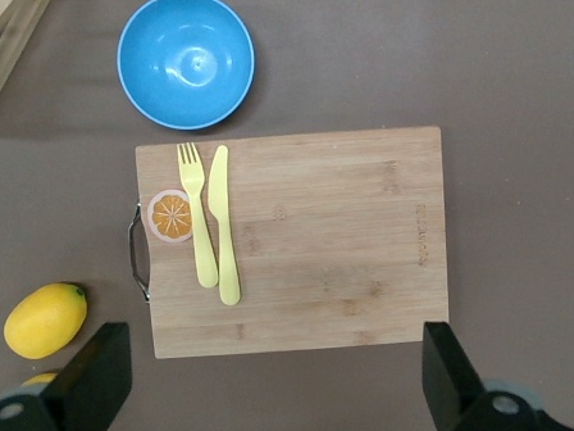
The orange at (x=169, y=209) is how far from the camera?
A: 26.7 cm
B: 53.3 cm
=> B
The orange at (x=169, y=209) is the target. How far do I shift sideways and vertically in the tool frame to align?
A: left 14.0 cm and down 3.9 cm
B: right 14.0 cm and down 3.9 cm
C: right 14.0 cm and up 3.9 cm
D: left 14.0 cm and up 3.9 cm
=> A
